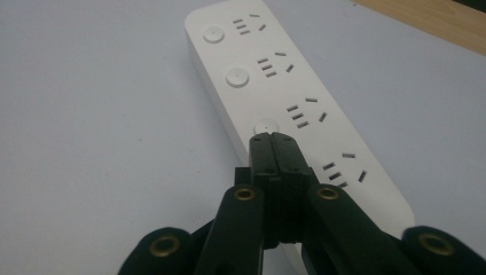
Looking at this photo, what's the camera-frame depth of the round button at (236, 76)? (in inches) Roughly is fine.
About 6 inches
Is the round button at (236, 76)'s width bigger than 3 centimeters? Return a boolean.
False
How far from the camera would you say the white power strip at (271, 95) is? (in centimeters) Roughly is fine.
About 16 centimeters
